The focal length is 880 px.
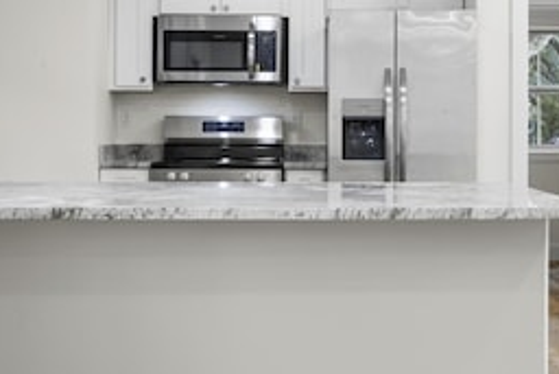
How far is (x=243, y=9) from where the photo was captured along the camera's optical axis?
5.16 metres

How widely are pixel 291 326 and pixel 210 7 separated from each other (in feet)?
10.1

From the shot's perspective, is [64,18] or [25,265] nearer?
[25,265]

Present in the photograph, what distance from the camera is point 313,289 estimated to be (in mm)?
2476

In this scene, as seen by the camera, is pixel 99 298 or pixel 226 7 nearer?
pixel 99 298

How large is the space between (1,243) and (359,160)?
8.90 feet

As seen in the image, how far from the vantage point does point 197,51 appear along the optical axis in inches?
201

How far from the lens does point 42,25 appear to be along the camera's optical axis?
490cm

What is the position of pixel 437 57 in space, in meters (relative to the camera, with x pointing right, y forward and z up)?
(0.86, 4.72, 0.70)

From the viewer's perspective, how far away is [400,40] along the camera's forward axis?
4.75m

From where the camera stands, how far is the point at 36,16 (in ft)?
16.1

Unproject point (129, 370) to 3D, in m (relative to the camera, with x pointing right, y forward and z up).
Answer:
(-0.41, 2.49, -0.50)

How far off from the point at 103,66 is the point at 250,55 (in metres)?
0.84

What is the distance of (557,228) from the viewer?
24.3 feet

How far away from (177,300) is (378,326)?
1.85 ft

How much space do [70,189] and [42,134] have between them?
2.31 meters

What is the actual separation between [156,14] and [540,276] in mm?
3322

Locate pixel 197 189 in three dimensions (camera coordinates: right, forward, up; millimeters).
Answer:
(-258, 2802, -4)

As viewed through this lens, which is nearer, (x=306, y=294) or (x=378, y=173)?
(x=306, y=294)

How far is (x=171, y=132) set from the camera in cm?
542

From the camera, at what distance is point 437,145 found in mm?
4745
